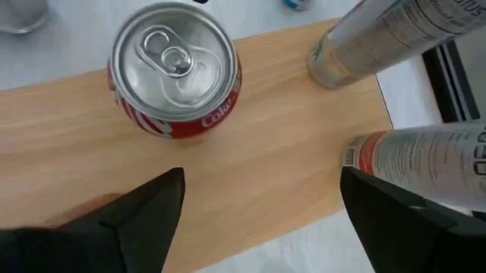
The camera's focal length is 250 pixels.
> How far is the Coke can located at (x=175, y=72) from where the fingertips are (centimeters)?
6.1
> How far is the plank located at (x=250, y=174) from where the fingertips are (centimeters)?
12.7
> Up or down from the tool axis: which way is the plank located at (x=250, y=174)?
down
